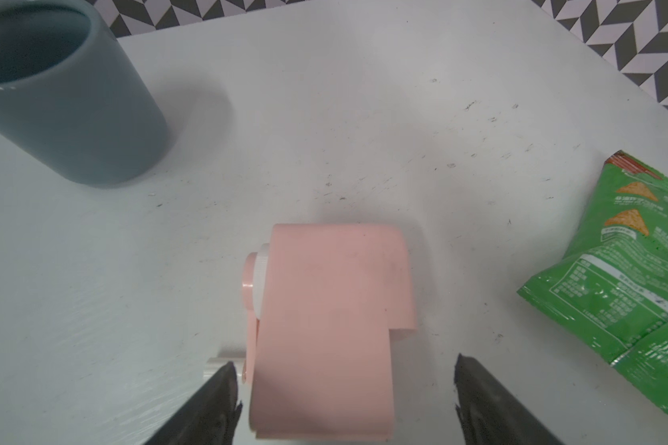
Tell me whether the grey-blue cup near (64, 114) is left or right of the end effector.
left
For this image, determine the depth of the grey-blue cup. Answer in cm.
~14.2cm
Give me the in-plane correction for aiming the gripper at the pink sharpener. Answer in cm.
0.3cm left, then 1.3cm up
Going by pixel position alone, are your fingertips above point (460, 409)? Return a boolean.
true
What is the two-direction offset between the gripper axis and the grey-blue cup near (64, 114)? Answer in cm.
14.4cm left, then 7.0cm up
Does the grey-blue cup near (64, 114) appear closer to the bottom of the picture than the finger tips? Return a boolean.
false
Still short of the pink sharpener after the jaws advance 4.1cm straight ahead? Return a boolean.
false
